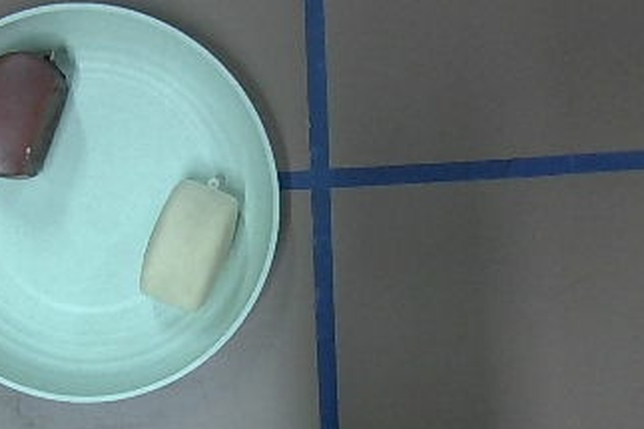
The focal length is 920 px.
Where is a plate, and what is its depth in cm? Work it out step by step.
Position in the image: (20, 272)
Edges: (81, 4), (81, 402)
Size in pixels = 402 - 4 = 398 px
Physical size ≈ 20.1 cm
Depth = focal length · physical size / size in pixels = 920 · 20.1 / 398 = 46.5 cm
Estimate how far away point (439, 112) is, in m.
0.48
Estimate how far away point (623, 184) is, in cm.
48.0
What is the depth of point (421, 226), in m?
0.49
